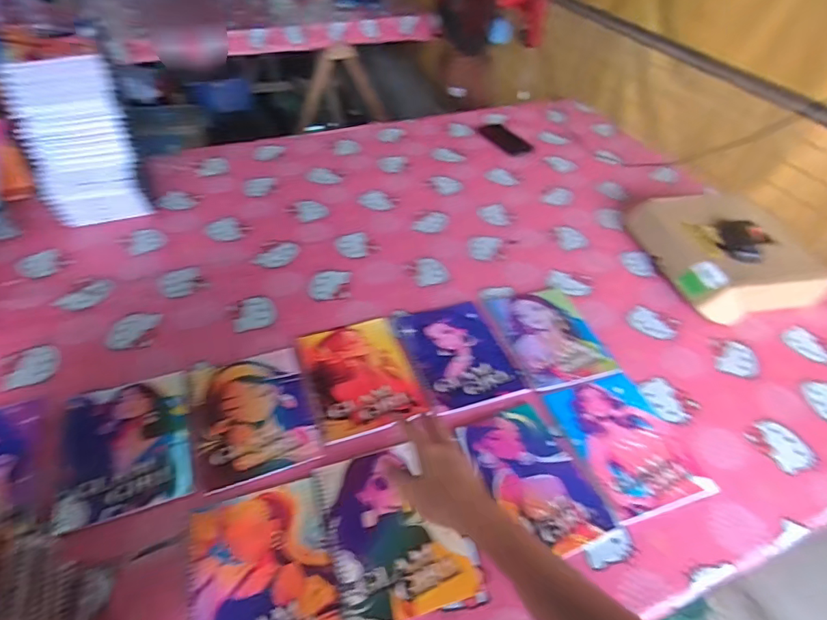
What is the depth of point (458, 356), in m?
0.787
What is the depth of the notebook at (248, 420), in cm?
69.7
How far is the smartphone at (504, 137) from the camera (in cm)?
134.7
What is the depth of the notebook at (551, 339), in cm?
82.5
